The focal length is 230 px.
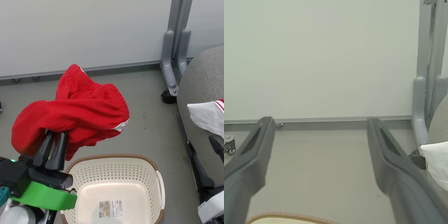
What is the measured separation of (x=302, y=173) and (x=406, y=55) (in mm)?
532

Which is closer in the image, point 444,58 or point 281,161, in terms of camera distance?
point 444,58

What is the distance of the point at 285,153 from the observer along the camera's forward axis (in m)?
0.921

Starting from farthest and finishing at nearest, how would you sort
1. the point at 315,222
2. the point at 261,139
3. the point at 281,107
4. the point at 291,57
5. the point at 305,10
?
1. the point at 281,107
2. the point at 291,57
3. the point at 305,10
4. the point at 315,222
5. the point at 261,139

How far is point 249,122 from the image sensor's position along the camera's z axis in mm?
1025

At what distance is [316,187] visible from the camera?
765 millimetres

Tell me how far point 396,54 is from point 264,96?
0.529 metres

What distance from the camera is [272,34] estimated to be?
78.5 centimetres

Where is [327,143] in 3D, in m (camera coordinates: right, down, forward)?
(-0.033, 0.125, 0.939)

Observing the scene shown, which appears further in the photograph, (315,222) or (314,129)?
(314,129)

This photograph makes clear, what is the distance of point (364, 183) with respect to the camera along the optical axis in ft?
2.484

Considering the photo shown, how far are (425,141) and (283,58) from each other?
558mm

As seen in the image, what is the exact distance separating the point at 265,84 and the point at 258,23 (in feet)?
0.768

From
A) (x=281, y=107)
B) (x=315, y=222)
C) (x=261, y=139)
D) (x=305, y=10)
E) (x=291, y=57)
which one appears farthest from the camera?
(x=281, y=107)

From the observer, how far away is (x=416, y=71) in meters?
0.802

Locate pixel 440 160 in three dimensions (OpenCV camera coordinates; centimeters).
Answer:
(16.0, 7.5, 37.6)

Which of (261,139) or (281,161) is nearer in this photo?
(261,139)

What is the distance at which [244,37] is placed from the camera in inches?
31.57

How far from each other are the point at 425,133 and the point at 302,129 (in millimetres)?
500

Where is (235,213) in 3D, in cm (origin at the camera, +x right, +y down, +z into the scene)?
(-3.0, 3.0, 6.7)

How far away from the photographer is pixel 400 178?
8.0 cm

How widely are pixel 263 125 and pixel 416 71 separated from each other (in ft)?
2.547

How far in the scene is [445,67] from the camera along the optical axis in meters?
0.781
